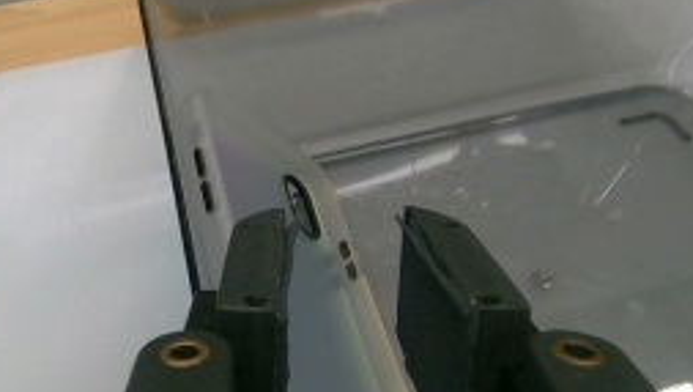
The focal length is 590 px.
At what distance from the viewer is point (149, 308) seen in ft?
0.677

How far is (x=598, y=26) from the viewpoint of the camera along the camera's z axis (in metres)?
0.316

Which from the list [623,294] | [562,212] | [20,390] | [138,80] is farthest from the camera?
[138,80]

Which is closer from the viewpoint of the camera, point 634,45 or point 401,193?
point 401,193

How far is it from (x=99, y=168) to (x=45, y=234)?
3.8 cm

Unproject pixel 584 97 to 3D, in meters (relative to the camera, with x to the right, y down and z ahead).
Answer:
(0.107, -0.044, 0.284)

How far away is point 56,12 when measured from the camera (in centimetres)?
34.7

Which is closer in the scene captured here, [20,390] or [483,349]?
[483,349]

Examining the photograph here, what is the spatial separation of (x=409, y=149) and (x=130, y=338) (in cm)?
13.7

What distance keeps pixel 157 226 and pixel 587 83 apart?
205 millimetres

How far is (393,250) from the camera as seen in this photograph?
226 millimetres

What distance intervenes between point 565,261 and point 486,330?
0.173m

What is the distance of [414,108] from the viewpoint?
275 millimetres

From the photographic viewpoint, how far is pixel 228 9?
0.188 m

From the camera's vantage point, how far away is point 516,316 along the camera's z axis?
0.066 m

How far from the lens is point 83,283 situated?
0.693 ft

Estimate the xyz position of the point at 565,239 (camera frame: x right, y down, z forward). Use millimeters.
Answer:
(82, 17, 233)

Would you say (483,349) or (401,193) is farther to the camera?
(401,193)

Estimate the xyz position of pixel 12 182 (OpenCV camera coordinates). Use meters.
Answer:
(-0.143, -0.006, 0.239)

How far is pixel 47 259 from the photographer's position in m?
0.217

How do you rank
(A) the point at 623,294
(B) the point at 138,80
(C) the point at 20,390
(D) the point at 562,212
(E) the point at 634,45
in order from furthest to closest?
(E) the point at 634,45, (B) the point at 138,80, (D) the point at 562,212, (A) the point at 623,294, (C) the point at 20,390

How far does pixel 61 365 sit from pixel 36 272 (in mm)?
42

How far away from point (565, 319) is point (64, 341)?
17.5cm
